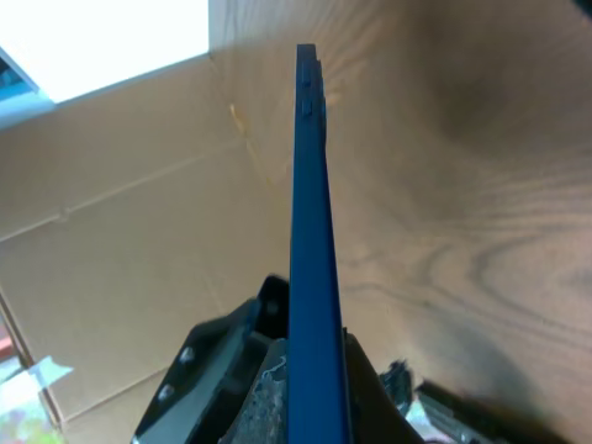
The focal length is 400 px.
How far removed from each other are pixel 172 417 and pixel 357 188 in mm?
371

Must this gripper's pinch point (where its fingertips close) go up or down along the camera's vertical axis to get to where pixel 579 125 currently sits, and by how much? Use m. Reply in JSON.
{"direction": "up", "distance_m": 0.085}

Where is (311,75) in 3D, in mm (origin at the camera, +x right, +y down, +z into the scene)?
(5, -48, 131)

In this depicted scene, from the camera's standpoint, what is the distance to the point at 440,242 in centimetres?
37.3

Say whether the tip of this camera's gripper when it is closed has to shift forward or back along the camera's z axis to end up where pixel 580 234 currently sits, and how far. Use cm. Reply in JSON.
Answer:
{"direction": "forward", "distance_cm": 13.6}

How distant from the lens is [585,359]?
0.270m

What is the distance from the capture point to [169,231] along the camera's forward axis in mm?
842

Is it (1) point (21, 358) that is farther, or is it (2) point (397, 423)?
(1) point (21, 358)

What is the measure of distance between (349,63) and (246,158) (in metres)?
0.545

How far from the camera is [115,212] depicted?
2.695 feet

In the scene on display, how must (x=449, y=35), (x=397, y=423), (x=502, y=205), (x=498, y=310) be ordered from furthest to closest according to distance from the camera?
(x=498, y=310), (x=502, y=205), (x=449, y=35), (x=397, y=423)

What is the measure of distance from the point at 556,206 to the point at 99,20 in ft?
2.423

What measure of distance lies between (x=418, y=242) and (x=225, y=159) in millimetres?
579

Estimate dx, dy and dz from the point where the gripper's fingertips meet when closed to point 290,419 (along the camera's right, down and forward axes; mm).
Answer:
(-2, -4, -34)

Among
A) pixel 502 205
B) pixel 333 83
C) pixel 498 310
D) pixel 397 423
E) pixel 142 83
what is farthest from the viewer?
pixel 142 83

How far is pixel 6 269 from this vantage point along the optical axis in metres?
0.763

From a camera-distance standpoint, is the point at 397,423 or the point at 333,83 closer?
the point at 397,423

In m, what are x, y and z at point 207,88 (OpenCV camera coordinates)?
(-0.199, -0.302, 0.901)

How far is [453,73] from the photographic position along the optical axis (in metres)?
0.267

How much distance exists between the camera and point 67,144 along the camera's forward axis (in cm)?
81.6

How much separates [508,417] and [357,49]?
392mm

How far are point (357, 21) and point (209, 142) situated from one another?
1.959ft

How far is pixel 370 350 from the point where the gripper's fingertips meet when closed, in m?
0.717

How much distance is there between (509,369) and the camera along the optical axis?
1.184 ft

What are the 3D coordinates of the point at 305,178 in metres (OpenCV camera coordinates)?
(0.002, -0.011, 0.098)

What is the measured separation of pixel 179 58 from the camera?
87.8cm
